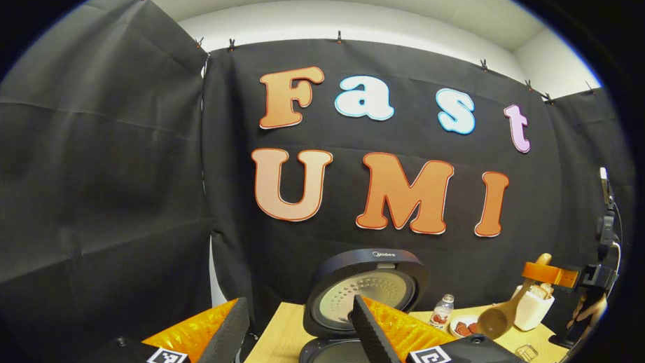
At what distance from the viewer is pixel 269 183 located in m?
0.876

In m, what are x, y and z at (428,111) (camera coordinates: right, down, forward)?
(0.426, -0.325, 0.783)

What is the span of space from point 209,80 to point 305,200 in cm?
82.3

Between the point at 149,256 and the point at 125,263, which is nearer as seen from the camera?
the point at 125,263

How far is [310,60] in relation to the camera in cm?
87.3

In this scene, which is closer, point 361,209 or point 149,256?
point 149,256

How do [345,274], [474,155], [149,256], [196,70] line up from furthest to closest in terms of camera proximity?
[196,70]
[474,155]
[149,256]
[345,274]

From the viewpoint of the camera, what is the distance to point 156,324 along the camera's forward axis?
45.9 cm

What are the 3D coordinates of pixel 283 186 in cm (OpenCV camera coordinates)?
(-15.3, 1.9, 86.6)

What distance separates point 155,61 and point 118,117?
13.09 inches

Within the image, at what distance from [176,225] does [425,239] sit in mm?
934

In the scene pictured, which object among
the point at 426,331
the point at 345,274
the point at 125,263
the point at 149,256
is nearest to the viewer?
the point at 426,331

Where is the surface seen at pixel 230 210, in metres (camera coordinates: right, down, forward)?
(-0.405, 0.140, 0.916)

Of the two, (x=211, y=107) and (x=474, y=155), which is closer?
(x=474, y=155)

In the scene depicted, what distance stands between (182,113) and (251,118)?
0.995 ft

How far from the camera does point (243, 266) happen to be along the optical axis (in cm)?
93.6

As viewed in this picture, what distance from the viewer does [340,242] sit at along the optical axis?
32.06 inches

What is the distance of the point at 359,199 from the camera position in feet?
2.640

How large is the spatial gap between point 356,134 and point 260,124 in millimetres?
394

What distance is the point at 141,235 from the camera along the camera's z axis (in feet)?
1.664

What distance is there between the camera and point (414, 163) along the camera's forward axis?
77.7cm

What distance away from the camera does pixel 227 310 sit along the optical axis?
109mm

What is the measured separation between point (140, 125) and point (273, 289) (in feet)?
3.082
